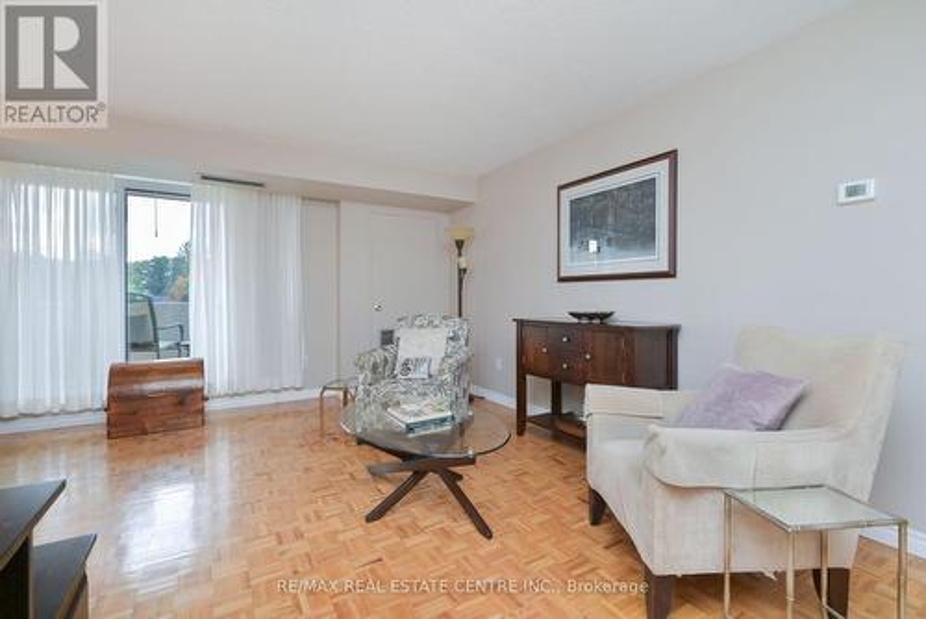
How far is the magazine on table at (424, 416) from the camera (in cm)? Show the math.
Opposite edges: (390, 419), (453, 414)
Real size ≈ 32.6 cm
Apparent size = √((453 - 390)² + (419 - 414)²) = 63 px
Focal length ≈ 400 px
Depth = focal length × real size / apparent size = 400 × 32.6 / 63 = 207.0 cm
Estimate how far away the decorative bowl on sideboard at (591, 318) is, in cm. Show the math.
Opposite edges: (567, 313), (615, 312)
Real size ≈ 32.2 cm
Apparent size = √((615 - 567)² + (313 - 312)²) = 48 px
Depth = focal length × real size / apparent size = 400 × 32.2 / 48 = 268.3 cm
